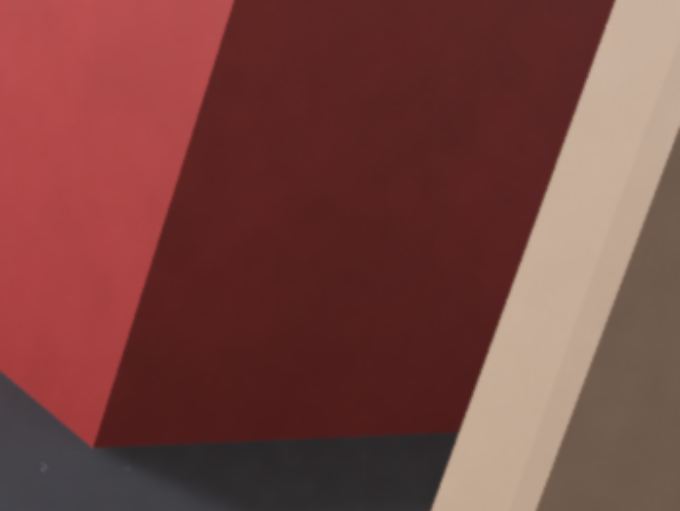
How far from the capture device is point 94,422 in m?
0.832

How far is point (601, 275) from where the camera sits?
0.301 m

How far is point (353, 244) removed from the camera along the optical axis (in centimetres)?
86.8

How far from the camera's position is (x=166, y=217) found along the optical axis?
80.9cm

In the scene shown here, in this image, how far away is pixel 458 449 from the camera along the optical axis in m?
0.322

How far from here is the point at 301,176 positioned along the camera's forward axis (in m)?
0.839

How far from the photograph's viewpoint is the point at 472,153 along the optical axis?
88.6cm
